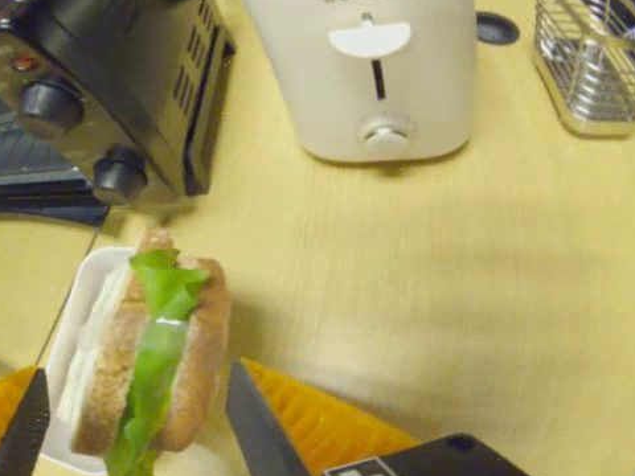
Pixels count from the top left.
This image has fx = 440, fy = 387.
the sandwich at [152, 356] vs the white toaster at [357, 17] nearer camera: sandwich
